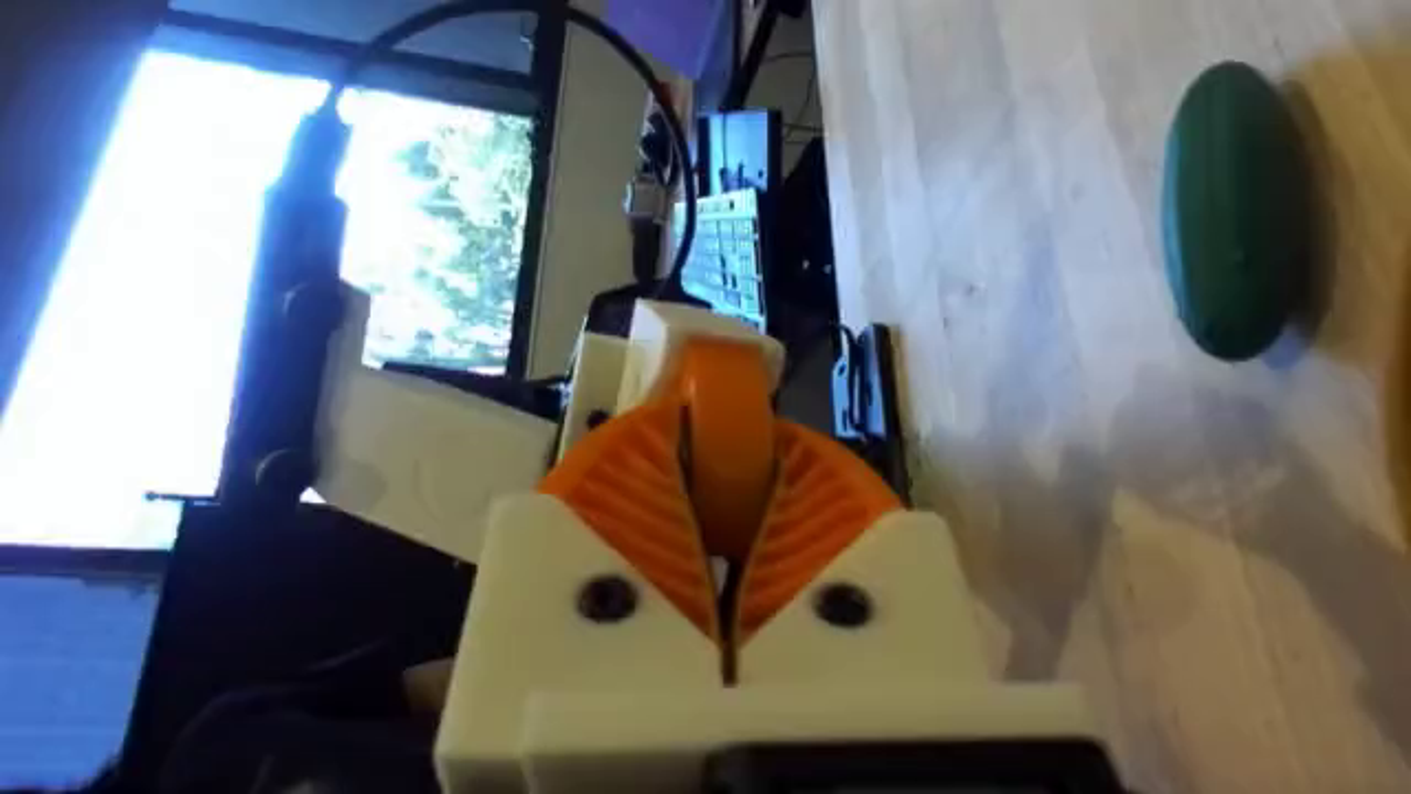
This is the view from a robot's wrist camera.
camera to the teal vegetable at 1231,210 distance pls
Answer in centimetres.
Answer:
Roughly 21.8 cm from the viewpoint.
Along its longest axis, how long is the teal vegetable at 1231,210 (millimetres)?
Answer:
Approximately 87 mm.
